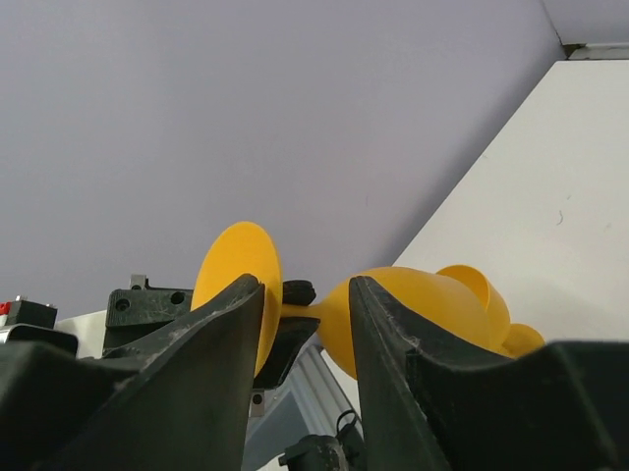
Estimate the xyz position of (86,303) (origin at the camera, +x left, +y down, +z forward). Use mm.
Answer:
(340, 108, 579)

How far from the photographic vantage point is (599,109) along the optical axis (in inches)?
23.11

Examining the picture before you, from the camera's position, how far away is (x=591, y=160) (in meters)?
0.553

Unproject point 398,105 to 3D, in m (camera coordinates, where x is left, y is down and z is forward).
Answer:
(-0.144, -0.211, 0.638)

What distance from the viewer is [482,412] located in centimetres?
4.4

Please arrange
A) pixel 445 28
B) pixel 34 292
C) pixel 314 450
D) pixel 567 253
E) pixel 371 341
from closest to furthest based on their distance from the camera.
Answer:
1. pixel 371 341
2. pixel 314 450
3. pixel 567 253
4. pixel 34 292
5. pixel 445 28

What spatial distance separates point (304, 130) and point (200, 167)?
0.547 ft

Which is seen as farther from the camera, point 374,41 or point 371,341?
point 374,41

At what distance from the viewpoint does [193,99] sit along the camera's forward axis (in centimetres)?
51.9

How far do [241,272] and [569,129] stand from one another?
2.115ft

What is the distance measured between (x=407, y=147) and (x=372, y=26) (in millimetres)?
207

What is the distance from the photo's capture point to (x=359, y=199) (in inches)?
26.95

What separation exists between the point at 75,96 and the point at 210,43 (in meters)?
0.180

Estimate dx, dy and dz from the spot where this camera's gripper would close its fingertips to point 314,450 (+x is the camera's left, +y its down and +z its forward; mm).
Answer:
(-6, 246, 315)

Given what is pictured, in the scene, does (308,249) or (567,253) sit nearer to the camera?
(567,253)

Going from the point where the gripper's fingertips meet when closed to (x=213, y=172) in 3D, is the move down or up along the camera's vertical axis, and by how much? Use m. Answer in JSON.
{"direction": "up", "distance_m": 0.108}

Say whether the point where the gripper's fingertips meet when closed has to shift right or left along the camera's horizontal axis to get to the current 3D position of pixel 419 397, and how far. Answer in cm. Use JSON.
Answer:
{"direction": "right", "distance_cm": 1.9}

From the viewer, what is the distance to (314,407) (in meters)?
0.681

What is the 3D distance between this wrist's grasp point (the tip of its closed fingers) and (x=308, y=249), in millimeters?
536

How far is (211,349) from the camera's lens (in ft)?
0.245

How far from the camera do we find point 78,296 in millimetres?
570

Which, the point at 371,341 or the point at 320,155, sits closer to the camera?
the point at 371,341

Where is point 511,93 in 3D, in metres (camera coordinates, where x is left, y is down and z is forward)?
(-0.374, -0.261, 0.718)

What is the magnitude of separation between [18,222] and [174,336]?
21.83 inches

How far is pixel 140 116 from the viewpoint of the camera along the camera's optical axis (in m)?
0.503

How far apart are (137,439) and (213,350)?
0.082 ft

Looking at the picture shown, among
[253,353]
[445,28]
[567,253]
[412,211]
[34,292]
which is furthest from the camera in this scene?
[412,211]
